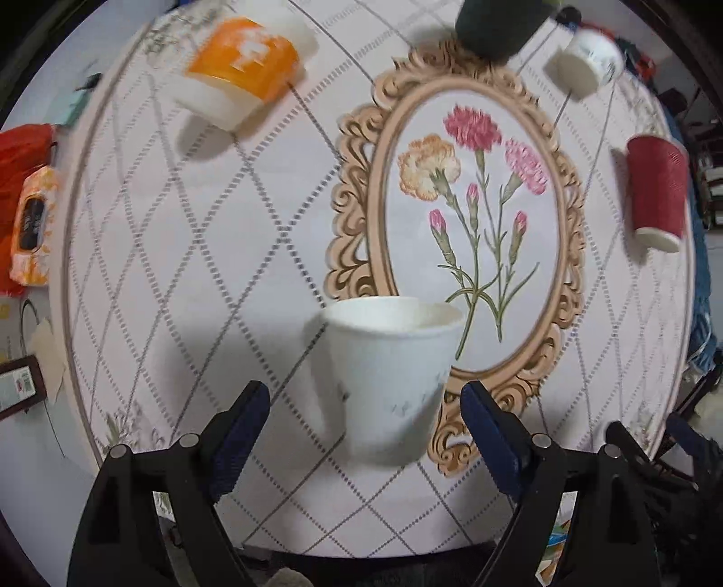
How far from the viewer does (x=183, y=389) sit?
0.18m

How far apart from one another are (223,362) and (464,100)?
27.3 centimetres

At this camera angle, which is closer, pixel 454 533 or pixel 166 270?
pixel 166 270

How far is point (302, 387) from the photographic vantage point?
0.18 m

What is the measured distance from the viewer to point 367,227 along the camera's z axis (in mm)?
173

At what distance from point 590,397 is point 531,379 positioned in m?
0.09

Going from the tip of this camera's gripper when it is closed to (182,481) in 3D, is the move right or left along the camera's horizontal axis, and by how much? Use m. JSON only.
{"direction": "left", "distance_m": 0.047}

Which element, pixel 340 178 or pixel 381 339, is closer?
pixel 381 339

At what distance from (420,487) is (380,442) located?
0.11 meters

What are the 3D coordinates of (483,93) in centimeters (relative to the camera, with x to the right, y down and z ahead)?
(10.0, -17.7, 16.4)

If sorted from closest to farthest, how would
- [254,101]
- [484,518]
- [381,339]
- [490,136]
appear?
1. [381,339]
2. [254,101]
3. [490,136]
4. [484,518]

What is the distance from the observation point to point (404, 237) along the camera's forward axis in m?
0.17

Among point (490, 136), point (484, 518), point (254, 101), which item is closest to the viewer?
point (254, 101)

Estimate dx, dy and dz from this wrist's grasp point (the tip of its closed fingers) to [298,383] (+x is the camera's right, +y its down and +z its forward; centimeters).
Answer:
(-4.4, 1.8, 5.2)

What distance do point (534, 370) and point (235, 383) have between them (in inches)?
9.02

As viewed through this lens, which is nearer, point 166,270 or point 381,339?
point 381,339

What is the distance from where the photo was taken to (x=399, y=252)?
17.5 cm

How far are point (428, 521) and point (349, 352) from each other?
0.21 meters

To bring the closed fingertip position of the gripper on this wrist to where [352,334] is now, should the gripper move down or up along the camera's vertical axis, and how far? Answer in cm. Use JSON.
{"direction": "up", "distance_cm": 2.3}

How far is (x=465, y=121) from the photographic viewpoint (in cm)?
16.7

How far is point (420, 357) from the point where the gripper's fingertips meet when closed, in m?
0.03

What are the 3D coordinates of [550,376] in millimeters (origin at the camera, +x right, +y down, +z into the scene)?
(157, 59, 189)

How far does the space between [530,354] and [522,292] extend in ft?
0.16

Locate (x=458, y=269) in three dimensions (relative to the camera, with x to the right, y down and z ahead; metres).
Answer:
(0.064, -0.025, 0.178)

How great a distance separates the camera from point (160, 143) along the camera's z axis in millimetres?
159

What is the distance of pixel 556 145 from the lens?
0.555ft

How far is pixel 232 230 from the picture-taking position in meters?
0.17
